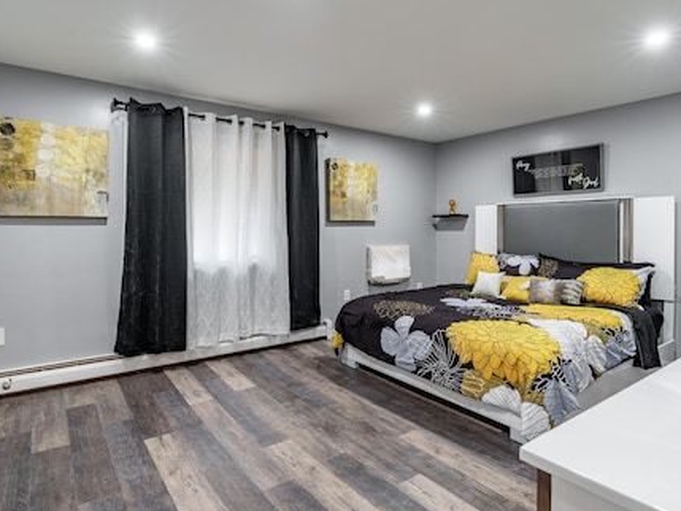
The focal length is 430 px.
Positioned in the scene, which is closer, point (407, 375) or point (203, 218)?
point (407, 375)

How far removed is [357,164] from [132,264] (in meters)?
2.60

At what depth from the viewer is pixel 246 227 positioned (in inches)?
161

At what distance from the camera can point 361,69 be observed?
3080mm

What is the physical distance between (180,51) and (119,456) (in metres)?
2.47

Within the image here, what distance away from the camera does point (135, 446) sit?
8.01ft

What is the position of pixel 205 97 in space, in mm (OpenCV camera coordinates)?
(-1215, -1431, 3796)

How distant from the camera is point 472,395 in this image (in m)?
2.59

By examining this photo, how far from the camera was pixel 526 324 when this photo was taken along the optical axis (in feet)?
9.06

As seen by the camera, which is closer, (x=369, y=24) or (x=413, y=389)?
(x=369, y=24)

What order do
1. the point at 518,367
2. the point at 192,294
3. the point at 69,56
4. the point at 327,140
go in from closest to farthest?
the point at 518,367, the point at 69,56, the point at 192,294, the point at 327,140

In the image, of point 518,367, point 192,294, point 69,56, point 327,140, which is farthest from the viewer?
point 327,140

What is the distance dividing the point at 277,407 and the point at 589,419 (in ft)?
7.70

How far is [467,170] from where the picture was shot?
5282mm

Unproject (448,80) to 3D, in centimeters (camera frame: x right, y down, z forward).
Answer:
(86, -140, 330)

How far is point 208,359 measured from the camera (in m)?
3.94

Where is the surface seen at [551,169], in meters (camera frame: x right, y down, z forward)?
(2.21, -0.92, 4.39)

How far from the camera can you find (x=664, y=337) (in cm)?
364

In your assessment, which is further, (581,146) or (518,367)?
(581,146)

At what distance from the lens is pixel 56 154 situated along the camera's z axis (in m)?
3.18

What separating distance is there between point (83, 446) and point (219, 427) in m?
0.73

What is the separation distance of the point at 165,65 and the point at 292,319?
8.30ft

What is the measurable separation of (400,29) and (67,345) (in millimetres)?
3312
